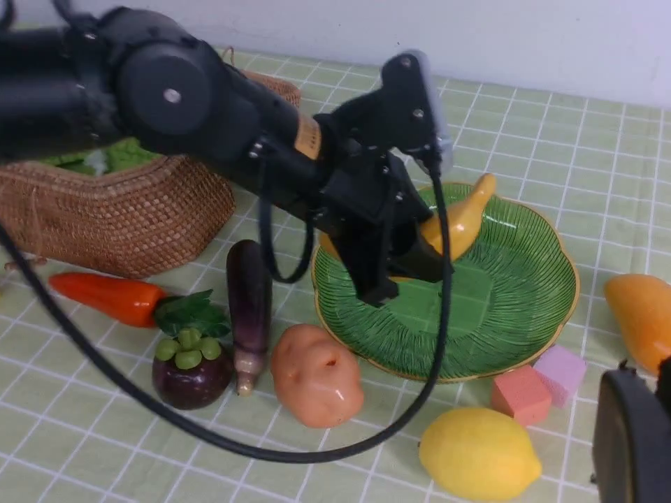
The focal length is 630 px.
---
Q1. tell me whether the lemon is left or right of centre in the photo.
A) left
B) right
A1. B

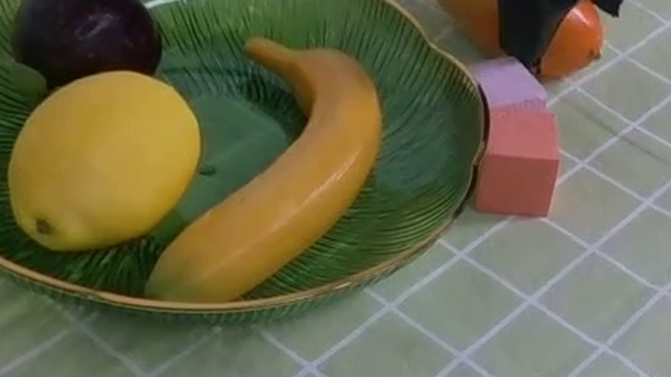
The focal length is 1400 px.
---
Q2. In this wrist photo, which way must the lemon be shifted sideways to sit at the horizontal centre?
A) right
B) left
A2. A

